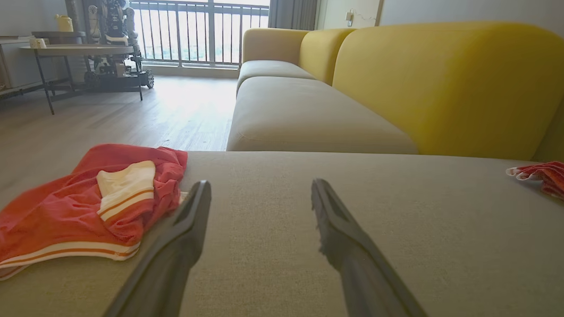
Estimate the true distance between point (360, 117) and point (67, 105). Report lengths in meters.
About 2.270 m.
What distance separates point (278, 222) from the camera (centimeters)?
Estimated at 33.8 cm.
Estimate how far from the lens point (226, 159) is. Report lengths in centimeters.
Approximately 49.5 cm.
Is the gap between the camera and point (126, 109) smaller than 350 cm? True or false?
true
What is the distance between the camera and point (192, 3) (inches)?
Its depth is about 134.4 in.
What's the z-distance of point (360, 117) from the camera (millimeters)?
About 952 mm from the camera.
